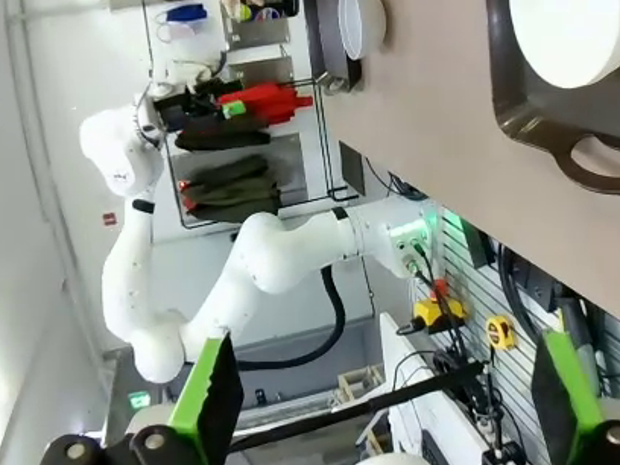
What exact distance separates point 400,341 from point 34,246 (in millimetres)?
3123

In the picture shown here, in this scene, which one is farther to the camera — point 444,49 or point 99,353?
point 99,353

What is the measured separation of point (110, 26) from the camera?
3.751 metres

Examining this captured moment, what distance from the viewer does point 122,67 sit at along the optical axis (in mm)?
3881

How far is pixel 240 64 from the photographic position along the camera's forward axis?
4101 mm

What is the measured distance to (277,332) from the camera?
17.207 feet

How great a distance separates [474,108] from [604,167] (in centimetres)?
22.6

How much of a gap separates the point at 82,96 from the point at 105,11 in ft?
2.166

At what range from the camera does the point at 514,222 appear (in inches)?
20.92

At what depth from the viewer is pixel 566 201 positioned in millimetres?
435

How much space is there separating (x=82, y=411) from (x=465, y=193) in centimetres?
413.1

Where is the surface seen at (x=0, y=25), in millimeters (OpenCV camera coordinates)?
(-2140, -1343, 3159)

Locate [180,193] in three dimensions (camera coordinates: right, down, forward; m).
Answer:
(-1.076, -0.308, 4.469)

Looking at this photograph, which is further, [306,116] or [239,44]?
[306,116]

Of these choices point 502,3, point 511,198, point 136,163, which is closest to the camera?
point 502,3

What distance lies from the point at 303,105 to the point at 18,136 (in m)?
2.183

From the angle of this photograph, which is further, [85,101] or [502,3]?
[85,101]

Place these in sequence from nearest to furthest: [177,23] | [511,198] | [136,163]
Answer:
1. [511,198]
2. [136,163]
3. [177,23]

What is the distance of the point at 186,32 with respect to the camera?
3.905 metres

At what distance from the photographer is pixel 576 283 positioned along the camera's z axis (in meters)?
0.444

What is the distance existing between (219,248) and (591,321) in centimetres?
428.8

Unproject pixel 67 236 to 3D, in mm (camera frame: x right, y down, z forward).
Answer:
(-1987, 54, 4231)

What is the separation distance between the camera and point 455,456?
1127 mm
